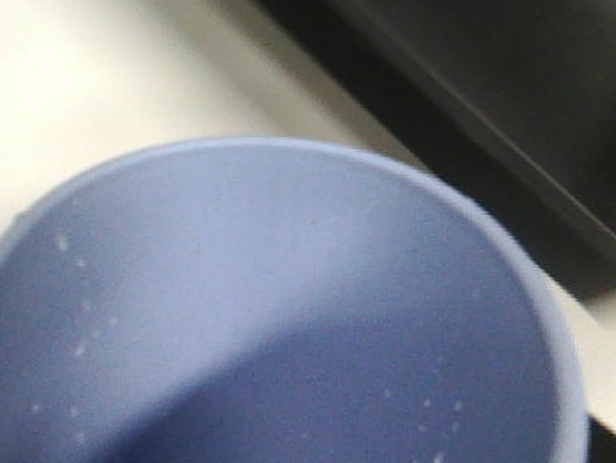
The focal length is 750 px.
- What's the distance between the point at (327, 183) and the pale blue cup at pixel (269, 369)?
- Roughly 4.1 centimetres.
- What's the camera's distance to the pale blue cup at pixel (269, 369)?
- Roughly 14.8 centimetres.
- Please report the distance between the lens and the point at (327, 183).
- Roughly 12.9 centimetres.
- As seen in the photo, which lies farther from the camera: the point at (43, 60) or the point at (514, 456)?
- The point at (43, 60).
